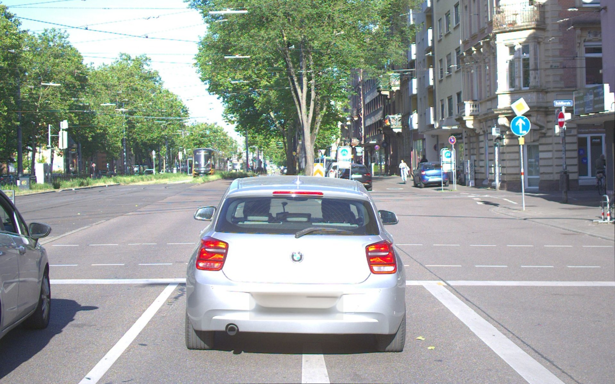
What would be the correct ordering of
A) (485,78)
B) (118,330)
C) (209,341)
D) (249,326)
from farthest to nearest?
(485,78) > (118,330) > (209,341) > (249,326)

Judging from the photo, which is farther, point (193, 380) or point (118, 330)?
point (118, 330)

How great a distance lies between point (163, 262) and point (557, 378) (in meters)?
9.32

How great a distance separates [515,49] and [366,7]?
680 inches

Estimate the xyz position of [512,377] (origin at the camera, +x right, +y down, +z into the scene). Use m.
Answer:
(1.53, 1.39, 8.12)

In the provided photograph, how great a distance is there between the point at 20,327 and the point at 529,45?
46317 mm

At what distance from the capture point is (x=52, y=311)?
32.6 ft

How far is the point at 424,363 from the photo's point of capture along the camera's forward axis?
28.4 feet

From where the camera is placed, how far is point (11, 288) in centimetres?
811

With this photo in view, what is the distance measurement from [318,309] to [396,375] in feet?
2.46

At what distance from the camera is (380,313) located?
8214 millimetres

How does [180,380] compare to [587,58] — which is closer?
[180,380]

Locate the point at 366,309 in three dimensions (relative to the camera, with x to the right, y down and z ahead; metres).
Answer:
(0.46, 0.90, 8.17)

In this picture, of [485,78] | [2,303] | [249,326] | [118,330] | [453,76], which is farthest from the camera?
[453,76]

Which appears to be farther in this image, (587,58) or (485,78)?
(485,78)

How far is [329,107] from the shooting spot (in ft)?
237

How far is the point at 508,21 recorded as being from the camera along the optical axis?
52.9m

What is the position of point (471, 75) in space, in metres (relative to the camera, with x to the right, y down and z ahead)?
(10.22, -6.92, 67.78)

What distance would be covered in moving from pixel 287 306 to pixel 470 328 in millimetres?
2831

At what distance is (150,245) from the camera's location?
19.7 meters

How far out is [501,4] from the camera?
5655 centimetres

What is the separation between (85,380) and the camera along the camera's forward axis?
25.4ft

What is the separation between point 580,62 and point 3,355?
47.4 m
